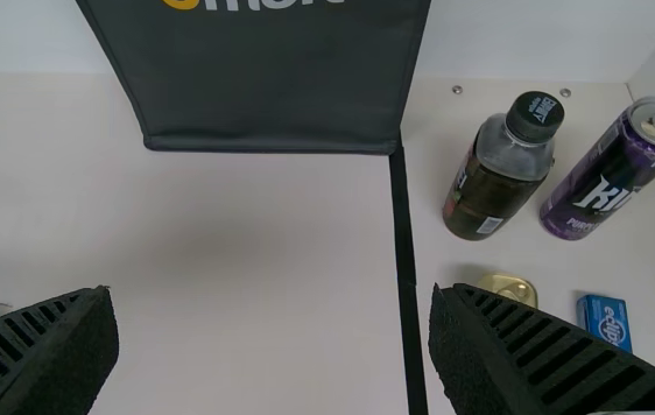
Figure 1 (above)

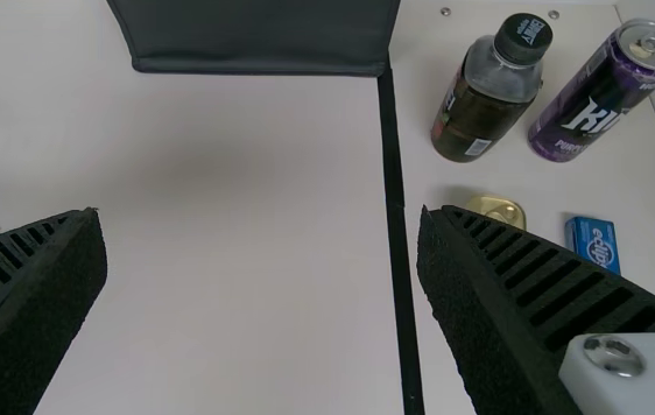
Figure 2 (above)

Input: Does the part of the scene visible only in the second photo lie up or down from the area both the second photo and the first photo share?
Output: Down.
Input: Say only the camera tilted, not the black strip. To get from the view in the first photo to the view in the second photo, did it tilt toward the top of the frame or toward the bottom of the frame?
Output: Toward the bottom of the frame.
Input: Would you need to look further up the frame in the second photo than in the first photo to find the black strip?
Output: Yes.
